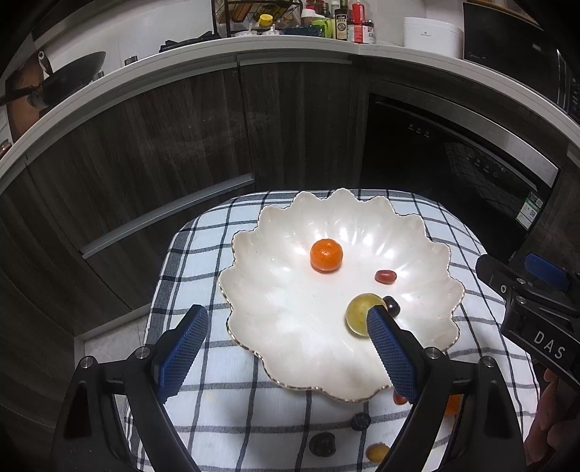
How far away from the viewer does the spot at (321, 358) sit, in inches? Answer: 8.6 in.
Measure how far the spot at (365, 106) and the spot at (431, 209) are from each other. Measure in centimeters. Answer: 42.9 cm.
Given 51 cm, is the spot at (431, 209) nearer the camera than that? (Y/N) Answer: Y.
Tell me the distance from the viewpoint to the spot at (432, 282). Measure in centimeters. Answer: 24.4 cm.
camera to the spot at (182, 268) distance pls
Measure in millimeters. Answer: 318 mm.
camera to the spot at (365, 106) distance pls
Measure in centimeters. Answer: 58.3 cm.
